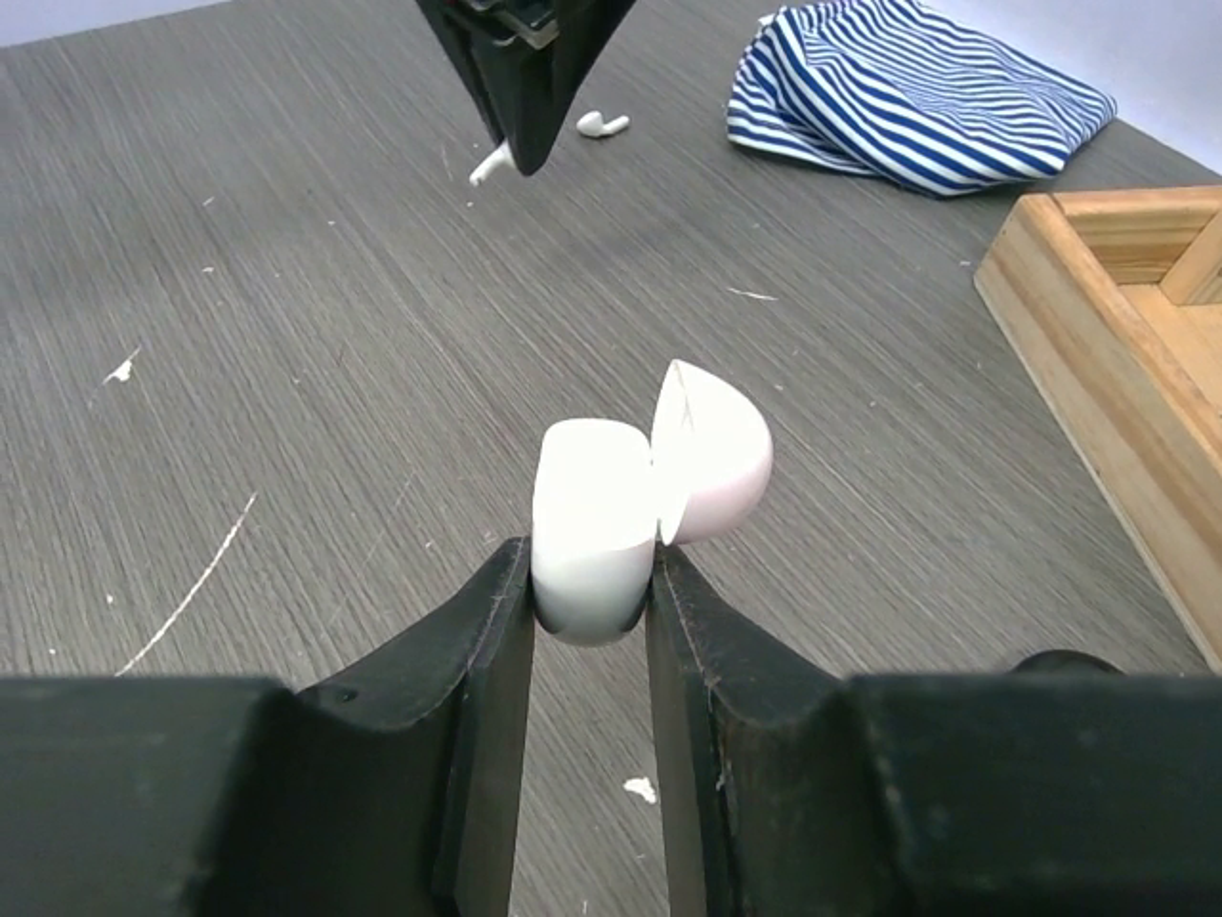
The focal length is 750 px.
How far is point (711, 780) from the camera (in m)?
0.060
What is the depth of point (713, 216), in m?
0.407
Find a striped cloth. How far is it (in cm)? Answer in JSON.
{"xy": [860, 86], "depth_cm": 42.9}
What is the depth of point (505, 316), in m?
0.356
